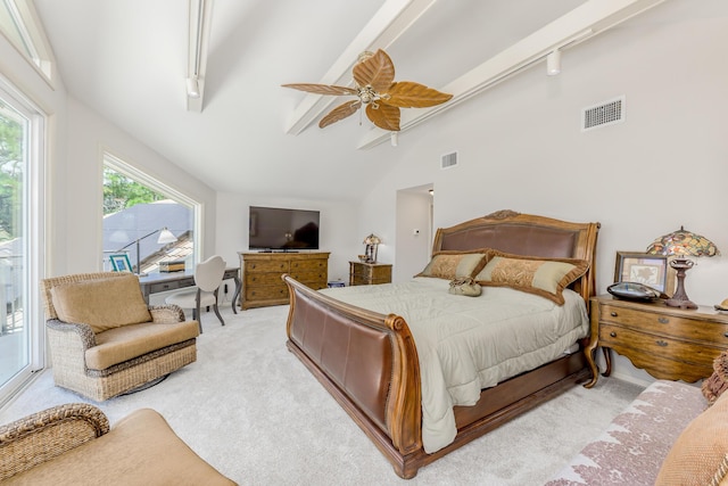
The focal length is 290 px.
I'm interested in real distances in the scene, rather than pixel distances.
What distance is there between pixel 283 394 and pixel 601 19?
142 inches

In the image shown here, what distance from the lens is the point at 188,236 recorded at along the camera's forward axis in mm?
4973

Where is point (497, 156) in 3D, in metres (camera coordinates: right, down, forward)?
(1.71, -1.11, 3.77)

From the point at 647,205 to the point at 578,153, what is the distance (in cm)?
79

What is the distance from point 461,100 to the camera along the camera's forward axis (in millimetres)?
3277

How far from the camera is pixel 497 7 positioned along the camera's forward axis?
8.11ft

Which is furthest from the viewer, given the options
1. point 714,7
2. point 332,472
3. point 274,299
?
point 274,299

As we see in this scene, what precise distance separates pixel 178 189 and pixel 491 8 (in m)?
4.50

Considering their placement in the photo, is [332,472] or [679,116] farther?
[679,116]

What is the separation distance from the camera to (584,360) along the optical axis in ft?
8.58

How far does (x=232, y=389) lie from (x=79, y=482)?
158 centimetres

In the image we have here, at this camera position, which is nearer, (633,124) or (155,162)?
(633,124)

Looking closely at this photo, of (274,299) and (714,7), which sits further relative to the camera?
(274,299)

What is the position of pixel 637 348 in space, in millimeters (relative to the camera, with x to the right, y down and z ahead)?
(2075, 802, 2232)

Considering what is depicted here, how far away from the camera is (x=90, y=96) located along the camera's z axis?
302cm

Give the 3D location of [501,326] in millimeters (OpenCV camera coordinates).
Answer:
(917, 555, 1968)

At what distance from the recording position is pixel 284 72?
3.09 meters

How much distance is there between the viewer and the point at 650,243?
2572 mm

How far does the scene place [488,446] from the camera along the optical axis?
5.86ft

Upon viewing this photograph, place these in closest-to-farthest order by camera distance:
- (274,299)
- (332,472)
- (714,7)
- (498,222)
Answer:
(332,472) < (714,7) < (498,222) < (274,299)

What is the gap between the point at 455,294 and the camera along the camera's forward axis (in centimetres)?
279

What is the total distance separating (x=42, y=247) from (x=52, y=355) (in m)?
0.95

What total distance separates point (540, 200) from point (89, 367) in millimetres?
4399
